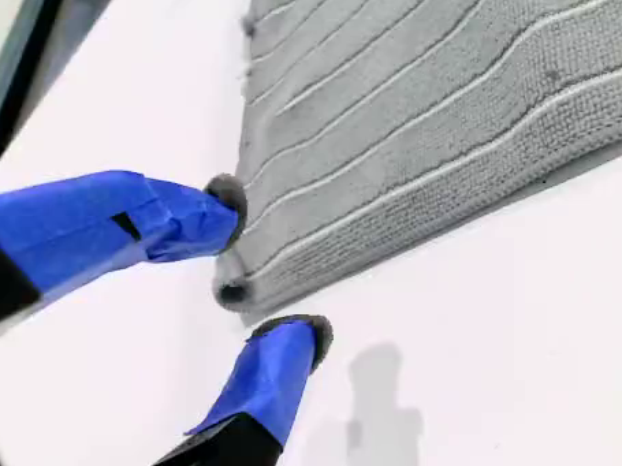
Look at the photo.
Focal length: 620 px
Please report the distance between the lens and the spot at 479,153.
Roughly 15.6 centimeters.
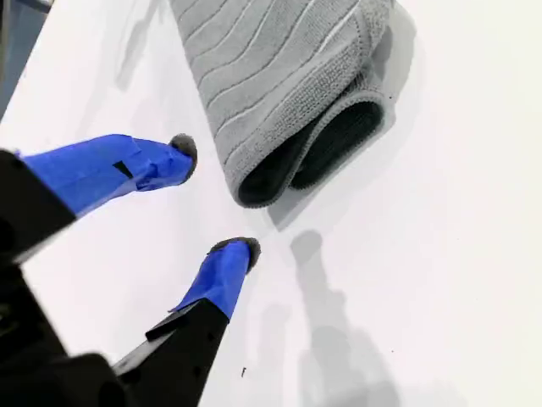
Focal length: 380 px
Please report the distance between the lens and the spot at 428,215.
Roughly 15.3 centimeters.
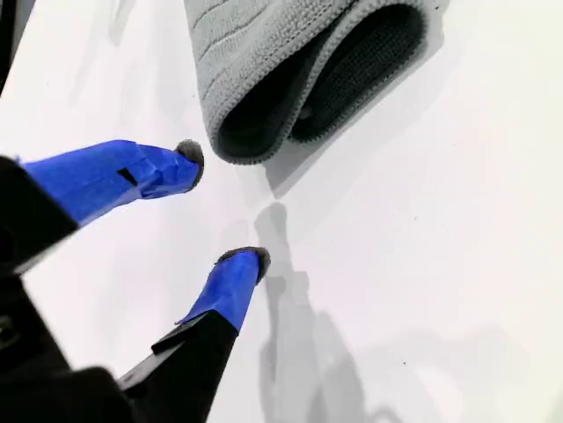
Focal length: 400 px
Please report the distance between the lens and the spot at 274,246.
Roughly 16.5 centimeters.
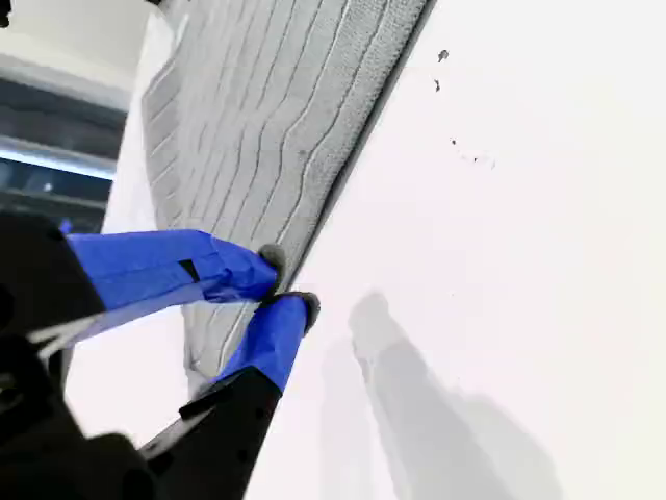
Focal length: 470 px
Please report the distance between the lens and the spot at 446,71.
Roughly 13.3 centimeters.
